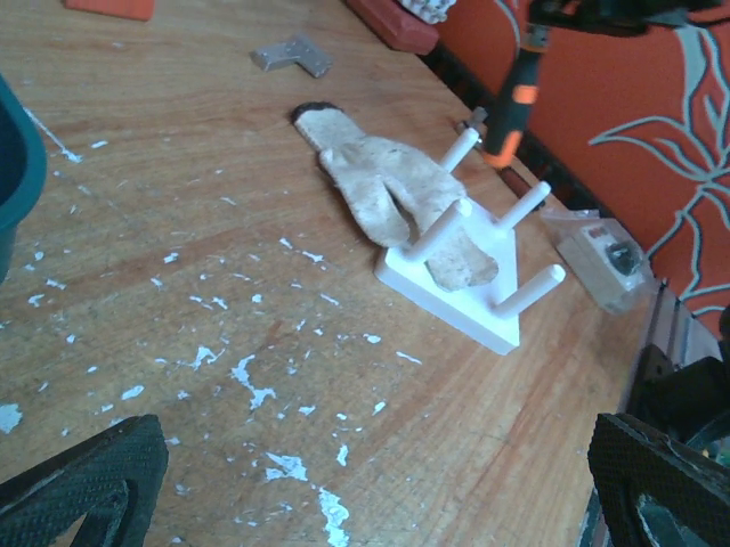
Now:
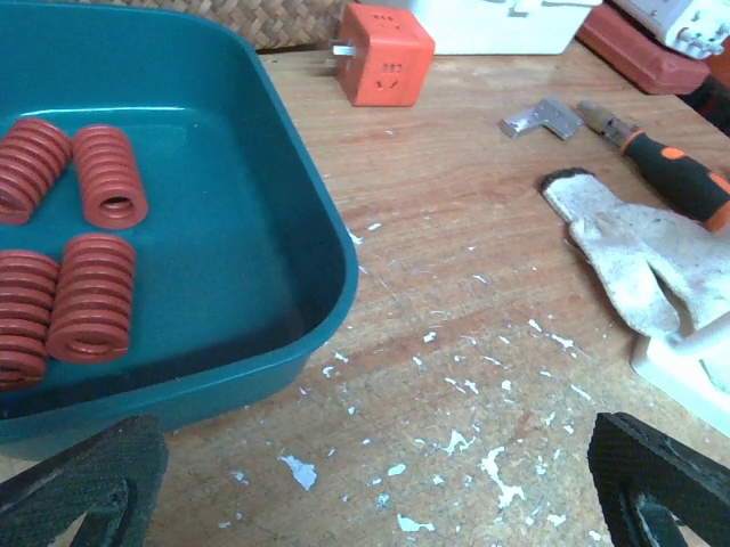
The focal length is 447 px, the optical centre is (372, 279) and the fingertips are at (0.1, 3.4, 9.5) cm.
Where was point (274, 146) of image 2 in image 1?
out of view
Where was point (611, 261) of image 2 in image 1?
[355, 183]
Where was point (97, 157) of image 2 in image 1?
out of view
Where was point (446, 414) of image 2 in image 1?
[191, 331]
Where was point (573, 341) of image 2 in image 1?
[322, 256]
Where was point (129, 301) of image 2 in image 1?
out of view
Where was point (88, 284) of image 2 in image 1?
out of view
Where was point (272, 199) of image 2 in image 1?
out of view
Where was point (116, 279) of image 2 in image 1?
out of view
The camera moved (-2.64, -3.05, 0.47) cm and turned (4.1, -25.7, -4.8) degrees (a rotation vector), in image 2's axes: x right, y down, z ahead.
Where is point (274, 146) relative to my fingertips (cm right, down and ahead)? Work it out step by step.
Match in image 1: out of view, so can't triangulate
Depth by eye ≈ 24.0 cm
Right of the camera = (x - centre x) × depth / focal length = (274 - 372) × 24.0 / 447 = -5.3 cm
Down from the camera = (y - centre y) × depth / focal length = (146 - 279) × 24.0 / 447 = -7.1 cm
Offset = (right, down, depth) - fingertips = (-5.3, -7.1, 24.0) - (0.1, 3.4, 9.5) = (-5.4, -10.5, 14.5) cm
Between the fingers? no
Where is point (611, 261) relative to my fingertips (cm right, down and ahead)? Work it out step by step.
Match in image 1: (355, 183)
Lens distortion: small
With the camera's turn undone = (355, 183) rotated by (-4.1, 25.7, 4.8) degrees = (573, 217)
Disparity in y = 217 - 261 = -44 px
Pixels from centre = 217 - 279 = -62 px
Depth = (focal length × move down - pixels from centre × move ahead) / disparity = (447 × (-3.05) - (-62) × 0.47) / (-44) = (-1363.35 - (-29.14)) / (-44) = -1334.21 / (-44) = 30.3 cm
Right of the camera ≈ 16.4 cm
Down from the camera ≈ -1.2 cm
Offset = (right, down, depth) - fingertips = (16.4, -1.2, 30.3) - (0.1, 3.4, 9.5) = (16.3, -4.6, 20.8) cm
Between the fingers? no
